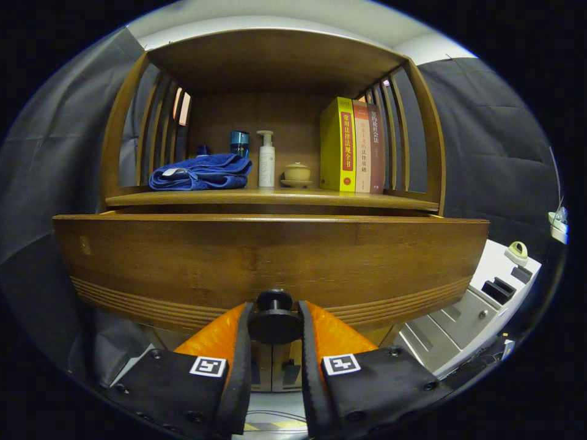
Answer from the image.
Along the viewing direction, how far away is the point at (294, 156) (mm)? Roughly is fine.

Along the camera's viewing axis, the point at (294, 156) is 565mm out.

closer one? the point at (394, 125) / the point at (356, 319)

Between the point at (394, 125) and the point at (356, 319), the one closer to the camera is the point at (356, 319).

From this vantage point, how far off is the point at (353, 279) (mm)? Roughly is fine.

Measured from the camera, the point at (353, 279) is 154mm away.

